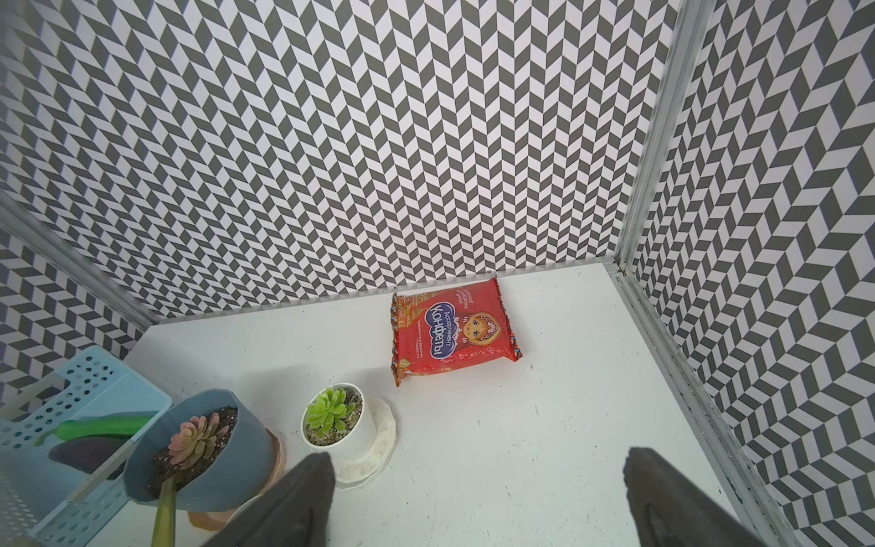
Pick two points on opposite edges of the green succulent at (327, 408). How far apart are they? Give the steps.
Physical size: about 6.2 cm
Edges: (317, 397), (346, 428)
Size in pixels = sqrt((346 - 317)^2 + (428 - 397)^2) = 42 px
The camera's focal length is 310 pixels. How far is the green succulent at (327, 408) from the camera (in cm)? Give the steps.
Distance = focal length * physical size / size in pixels = 310 * 6.2 / 42 = 45.8 cm
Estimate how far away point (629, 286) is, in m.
0.667
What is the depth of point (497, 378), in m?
0.552
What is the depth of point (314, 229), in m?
0.631
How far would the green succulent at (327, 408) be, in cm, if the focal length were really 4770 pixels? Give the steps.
Distance = focal length * physical size / size in pixels = 4770 * 6.2 / 42 = 704.1 cm
